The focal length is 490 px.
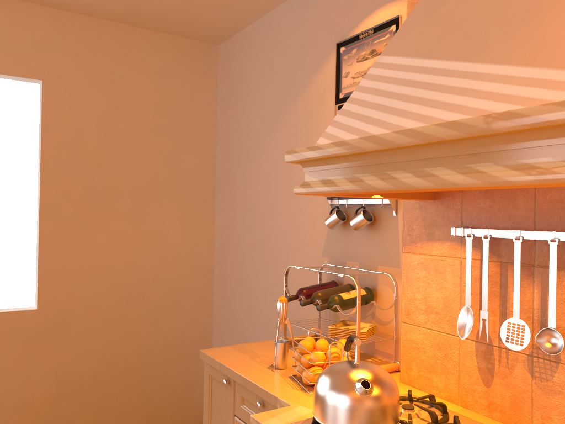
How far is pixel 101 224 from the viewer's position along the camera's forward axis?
310cm

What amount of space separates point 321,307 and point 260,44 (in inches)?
70.6

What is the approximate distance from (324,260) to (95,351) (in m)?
1.65

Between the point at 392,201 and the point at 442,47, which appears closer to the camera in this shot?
the point at 442,47

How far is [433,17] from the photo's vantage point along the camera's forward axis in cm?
130

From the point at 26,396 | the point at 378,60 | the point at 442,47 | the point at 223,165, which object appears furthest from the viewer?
the point at 223,165

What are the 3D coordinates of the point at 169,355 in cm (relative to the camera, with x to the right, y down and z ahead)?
(-77, 98, 334)

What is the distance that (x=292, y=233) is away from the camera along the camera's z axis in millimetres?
2686

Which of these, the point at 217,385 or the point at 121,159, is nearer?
the point at 217,385

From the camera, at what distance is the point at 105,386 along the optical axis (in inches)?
123

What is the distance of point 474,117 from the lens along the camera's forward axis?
925mm

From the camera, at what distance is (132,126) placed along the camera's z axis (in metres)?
3.20

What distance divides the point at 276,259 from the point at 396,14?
143 centimetres

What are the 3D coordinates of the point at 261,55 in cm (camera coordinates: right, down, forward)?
(-13, -96, 301)

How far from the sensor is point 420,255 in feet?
5.69

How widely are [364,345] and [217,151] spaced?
6.18 feet

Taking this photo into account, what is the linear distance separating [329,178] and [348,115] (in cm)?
19

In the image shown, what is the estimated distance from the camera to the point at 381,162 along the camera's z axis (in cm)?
118

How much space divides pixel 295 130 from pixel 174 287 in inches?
56.5

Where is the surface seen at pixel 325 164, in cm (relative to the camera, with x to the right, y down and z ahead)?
(12, -13, 136)

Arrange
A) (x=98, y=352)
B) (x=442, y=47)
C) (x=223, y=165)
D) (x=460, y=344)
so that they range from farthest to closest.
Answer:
(x=223, y=165), (x=98, y=352), (x=460, y=344), (x=442, y=47)

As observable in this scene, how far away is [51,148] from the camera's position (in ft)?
9.64

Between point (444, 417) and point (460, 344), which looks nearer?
point (444, 417)
